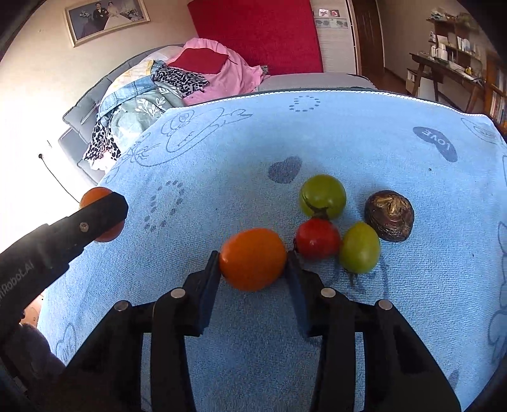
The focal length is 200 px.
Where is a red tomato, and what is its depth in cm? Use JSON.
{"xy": [317, 238], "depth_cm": 11.3}
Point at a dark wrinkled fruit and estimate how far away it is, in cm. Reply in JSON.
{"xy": [389, 215], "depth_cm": 10.6}
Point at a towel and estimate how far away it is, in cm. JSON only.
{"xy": [349, 133], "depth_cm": 19.7}
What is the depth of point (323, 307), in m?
0.07
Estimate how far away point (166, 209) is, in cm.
18.7
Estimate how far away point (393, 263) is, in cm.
10.4
